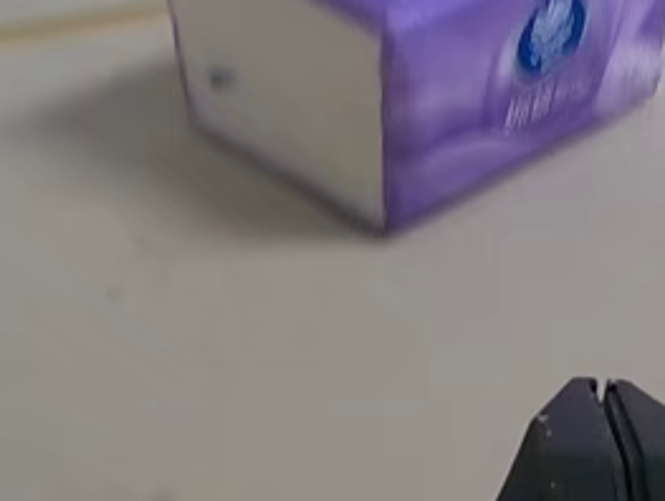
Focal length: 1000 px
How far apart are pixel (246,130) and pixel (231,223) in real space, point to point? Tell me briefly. Straight line: 3.2 centimeters.
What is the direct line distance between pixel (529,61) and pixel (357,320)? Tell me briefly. Approximately 8.4 centimeters.
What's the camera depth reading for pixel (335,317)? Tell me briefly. 24.1 centimeters from the camera.
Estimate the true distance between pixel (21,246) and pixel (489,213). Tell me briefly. 12.2 centimeters
